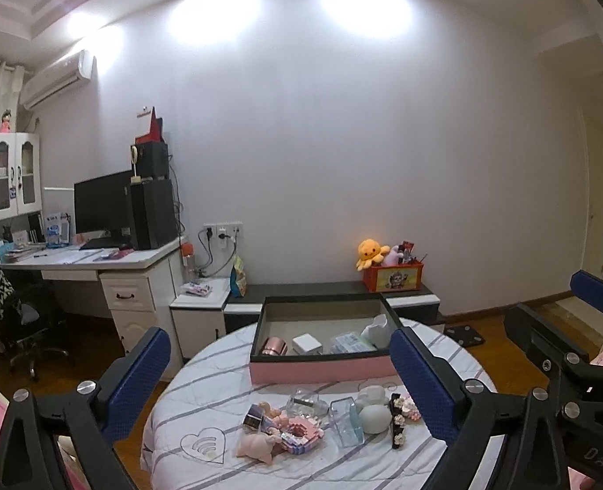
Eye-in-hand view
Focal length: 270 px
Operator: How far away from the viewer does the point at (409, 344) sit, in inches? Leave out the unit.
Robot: 3.7
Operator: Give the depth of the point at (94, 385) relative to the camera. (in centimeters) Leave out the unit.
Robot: 5.7
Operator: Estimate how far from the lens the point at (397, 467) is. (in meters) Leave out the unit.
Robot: 0.222
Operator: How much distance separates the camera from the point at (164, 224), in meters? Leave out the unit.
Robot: 1.317
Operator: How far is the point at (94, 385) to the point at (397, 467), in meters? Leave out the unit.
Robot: 0.325
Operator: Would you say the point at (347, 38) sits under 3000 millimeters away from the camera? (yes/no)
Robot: Yes
